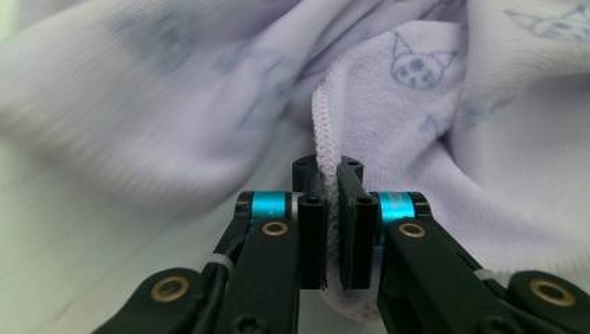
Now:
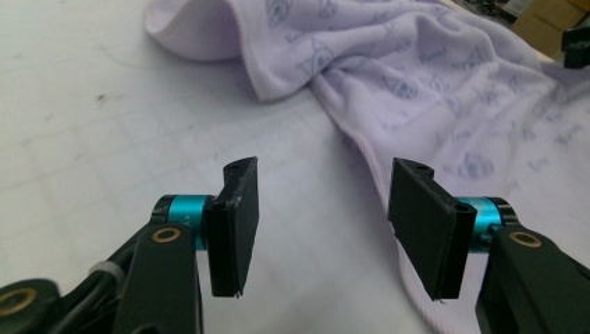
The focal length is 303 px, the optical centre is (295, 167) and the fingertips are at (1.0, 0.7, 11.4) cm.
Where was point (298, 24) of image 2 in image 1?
[232, 30]
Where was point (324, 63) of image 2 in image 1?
[287, 88]
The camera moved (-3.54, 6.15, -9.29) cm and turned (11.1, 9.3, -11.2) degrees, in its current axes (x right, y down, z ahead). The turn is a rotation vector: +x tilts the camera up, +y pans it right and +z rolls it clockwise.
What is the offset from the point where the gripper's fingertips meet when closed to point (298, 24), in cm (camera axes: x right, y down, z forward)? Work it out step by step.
In image 1: (232, 30)
Lens distortion: small
Corrected for the turn = (232, 30) rotated by (-11.1, -9.3, 11.2) degrees = (207, 78)
Disparity in x = 207 - 298 = -91 px
Pixels from centre = 207 - 295 = -88 px
Depth = (focal length * move right - pixels from centre * move ahead) / disparity = (303 * (-3.54) - (-88) * (-9.29)) / (-91) = (-1072.62 - 817.52) / (-91) = -1890.14 / (-91) = 20.8 cm
Right of the camera = (x - centre x) * depth / focal length = (298 - 295) * 20.8 / 303 = 0.2 cm
Down from the camera = (y - centre y) * depth / focal length = (24 - 167) * 20.8 / 303 = -9.8 cm
From the fingertips = (right, down, depth) - fingertips = (0.2, -9.8, 20.8) - (1.0, 0.7, 11.4) = (-0.8, -10.5, 9.4) cm
Between the fingers? no
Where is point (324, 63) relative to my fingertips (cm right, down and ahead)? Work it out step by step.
In image 1: (287, 88)
Lens distortion: small
Corrected for the turn = (287, 88) rotated by (-11.1, -9.3, 11.2) degrees = (248, 143)
Disparity in y = 143 - 63 = 80 px
Pixels from centre = 143 - 167 = -24 px
Depth = (focal length * move down - pixels from centre * move ahead) / disparity = (303 * 6.15 - (-24) * (-9.29)) / 80 = (1863.45 - 222.96) / 80 = 1640.49 / 80 = 20.5 cm
Right of the camera = (x - centre x) * depth / focal length = (324 - 295) * 20.5 / 303 = 2.0 cm
Down from the camera = (y - centre y) * depth / focal length = (63 - 167) * 20.5 / 303 = -7.0 cm
From the fingertips = (right, down, depth) - fingertips = (2.0, -7.0, 20.5) - (1.0, 0.7, 11.4) = (1.0, -7.7, 9.1) cm
Between the fingers? no
